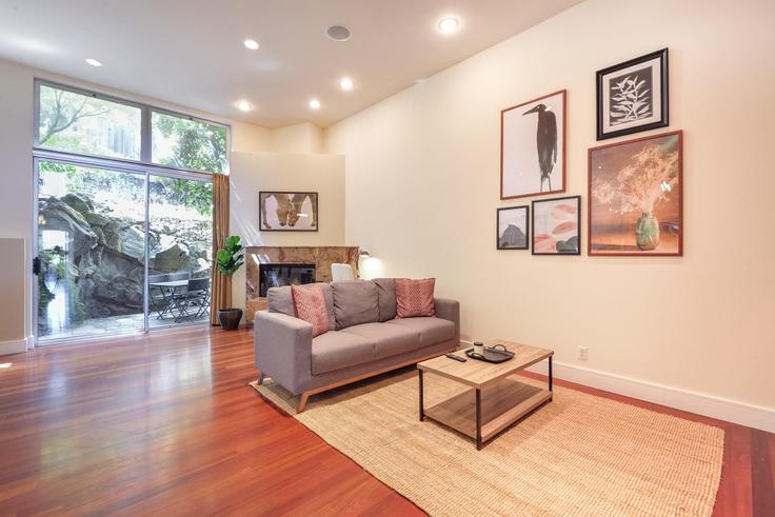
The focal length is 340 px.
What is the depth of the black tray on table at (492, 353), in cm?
251.8
